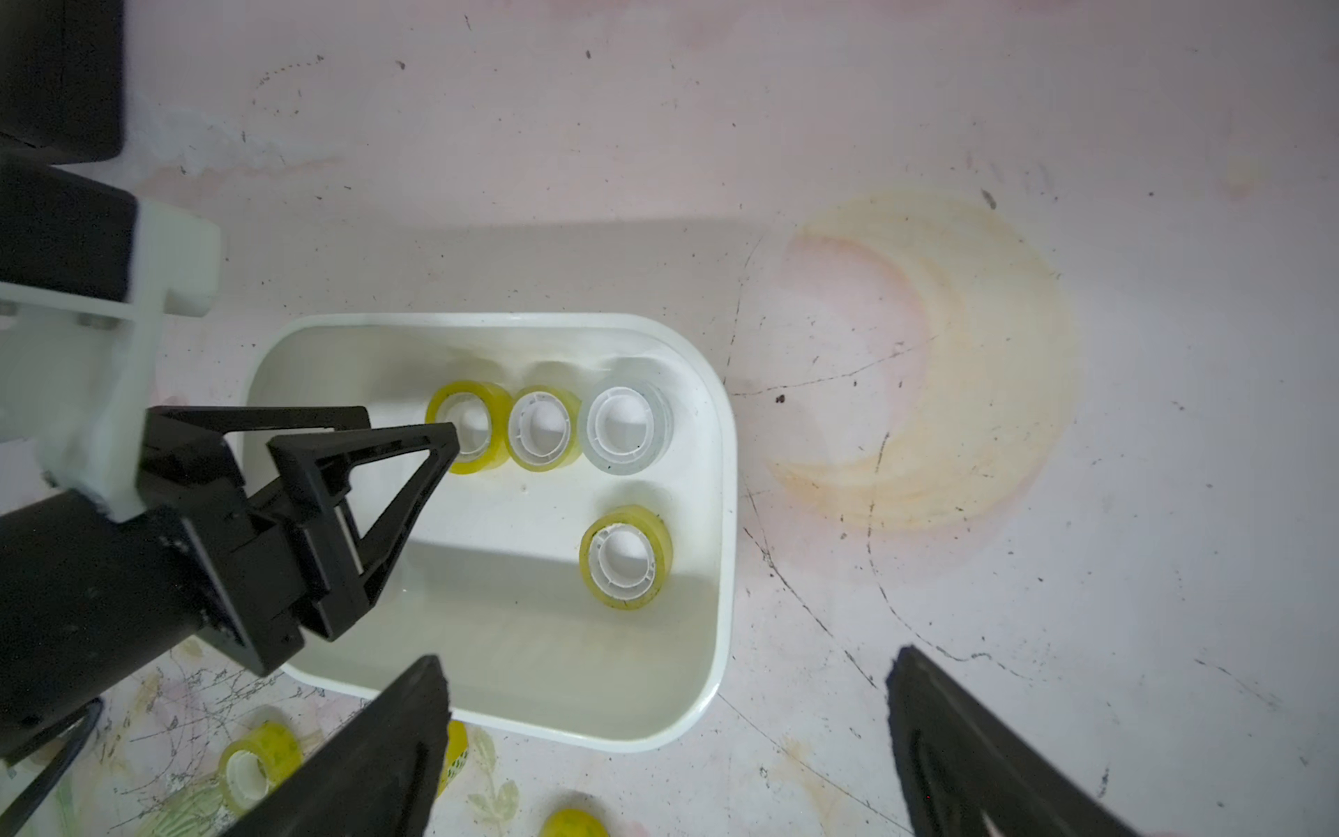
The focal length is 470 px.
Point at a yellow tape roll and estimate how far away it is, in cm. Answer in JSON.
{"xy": [625, 545], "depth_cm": 25.2}
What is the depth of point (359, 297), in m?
0.293
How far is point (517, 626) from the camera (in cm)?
26.5
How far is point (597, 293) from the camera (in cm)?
25.7
